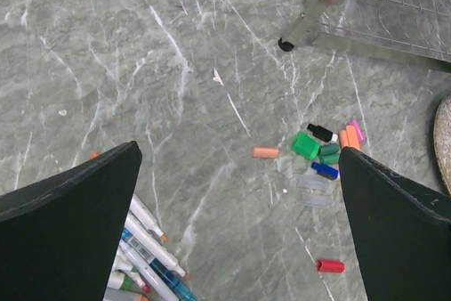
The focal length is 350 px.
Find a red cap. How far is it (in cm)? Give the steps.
Location: (326, 265)
Edge pixels: (315, 264), (344, 268)
Size in pixels = √((344 − 315)² + (268 − 264)²) = 29 px
Actual size ≈ 3.2 cm
Depth = focal length × actual size / size in pixels = 350 × 3.2 / 29 = 38.6 cm
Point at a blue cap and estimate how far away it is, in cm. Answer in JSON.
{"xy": [326, 171], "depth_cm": 43.0}
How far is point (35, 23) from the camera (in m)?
0.38
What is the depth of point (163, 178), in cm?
36.7
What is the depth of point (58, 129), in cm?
34.8
